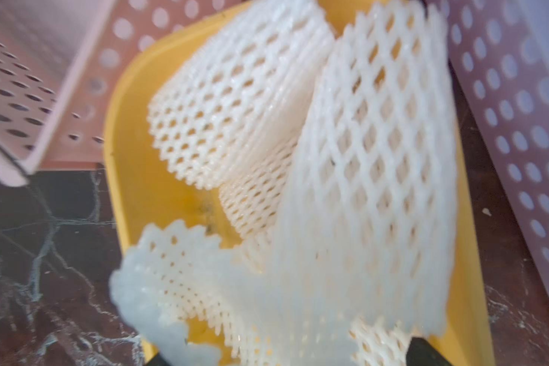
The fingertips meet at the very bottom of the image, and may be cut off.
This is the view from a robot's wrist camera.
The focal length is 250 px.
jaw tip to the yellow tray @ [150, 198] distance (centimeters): 11.8
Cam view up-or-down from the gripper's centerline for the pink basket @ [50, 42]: up
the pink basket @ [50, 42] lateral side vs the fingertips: left
